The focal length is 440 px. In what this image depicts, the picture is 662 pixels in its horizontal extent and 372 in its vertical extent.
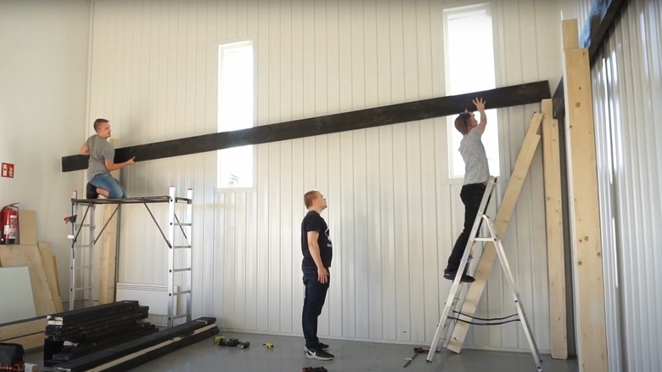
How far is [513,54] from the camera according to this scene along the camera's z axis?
491cm

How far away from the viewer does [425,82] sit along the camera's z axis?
5.23 m

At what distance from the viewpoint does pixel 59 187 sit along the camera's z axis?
21.9 ft

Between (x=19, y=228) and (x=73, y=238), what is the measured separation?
0.74 meters

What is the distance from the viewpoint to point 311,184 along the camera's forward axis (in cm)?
563

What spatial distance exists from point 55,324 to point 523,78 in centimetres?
552

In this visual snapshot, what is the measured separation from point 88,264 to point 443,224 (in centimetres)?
536

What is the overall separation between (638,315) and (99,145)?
6.03 meters

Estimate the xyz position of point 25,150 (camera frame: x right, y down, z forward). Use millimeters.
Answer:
(-4319, -497, 6191)

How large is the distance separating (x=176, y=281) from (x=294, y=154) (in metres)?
2.54

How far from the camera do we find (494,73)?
198 inches

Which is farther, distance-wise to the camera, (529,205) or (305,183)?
(305,183)

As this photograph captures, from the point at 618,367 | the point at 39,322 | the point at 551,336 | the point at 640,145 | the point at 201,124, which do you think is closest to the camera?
the point at 640,145

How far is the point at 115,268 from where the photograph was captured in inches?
257

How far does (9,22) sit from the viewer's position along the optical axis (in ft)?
20.0

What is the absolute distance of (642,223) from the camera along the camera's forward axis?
261 cm

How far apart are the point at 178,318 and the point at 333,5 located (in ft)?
15.5

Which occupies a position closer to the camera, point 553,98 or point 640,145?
point 640,145

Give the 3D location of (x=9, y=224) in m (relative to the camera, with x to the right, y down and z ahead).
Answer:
(-4.22, 0.51, 5.76)

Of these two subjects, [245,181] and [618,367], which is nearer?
[618,367]

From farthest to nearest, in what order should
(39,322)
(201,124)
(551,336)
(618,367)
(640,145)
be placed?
(201,124) > (39,322) > (551,336) > (618,367) > (640,145)

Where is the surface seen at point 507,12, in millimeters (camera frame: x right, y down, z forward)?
(2005, -1966, 4969)

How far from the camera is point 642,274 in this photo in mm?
2623
